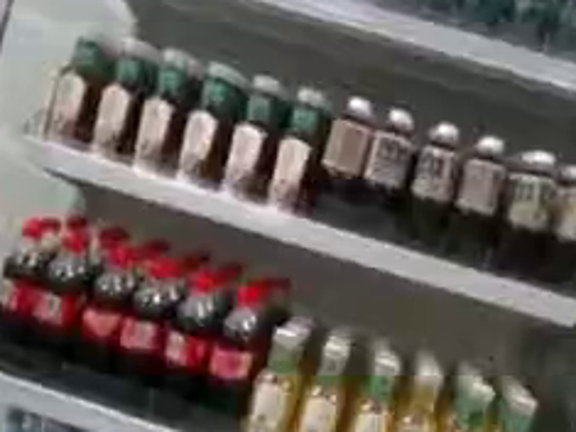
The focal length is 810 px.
Please report the distance between the lens and pixel column 167, row 349. In centimetres, please. Just the number.
Answer:
122.0
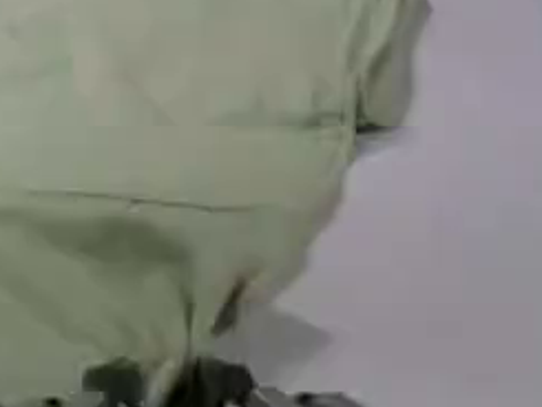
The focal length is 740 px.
Please report the distance between the lens and pixel column 21, row 45. In centimetres, please. Just the number.
Answer:
46.0
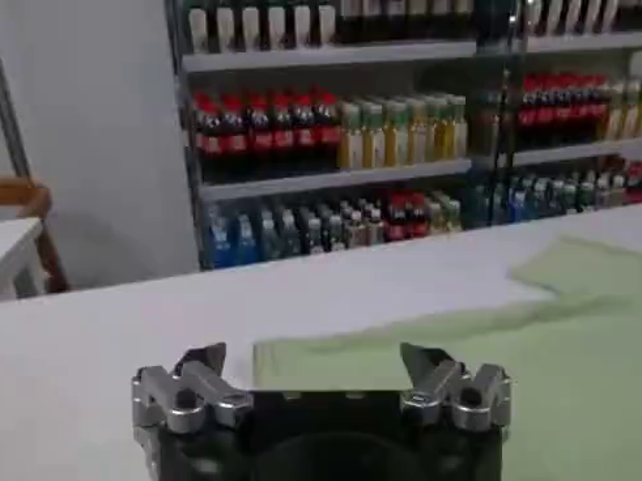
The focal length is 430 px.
Please report the distance between the lens and pixel column 161, row 248. In centimetres, please. Just the number.
Answer:
184.1
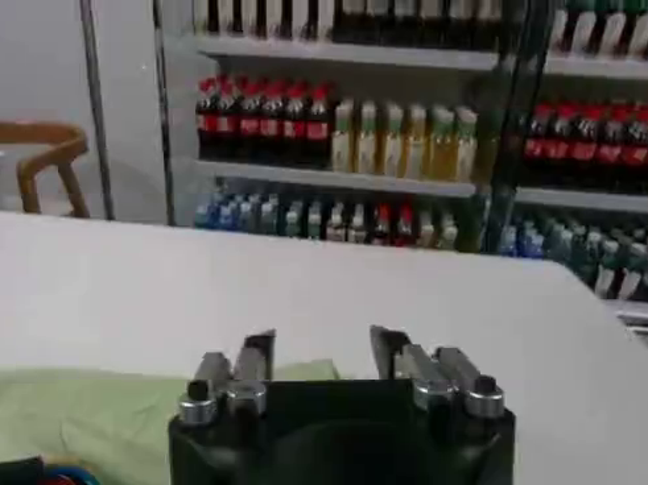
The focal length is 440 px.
Please report the distance between the lens and pixel column 320, row 342. In centimetres, please. Just the number.
Answer:
41.7
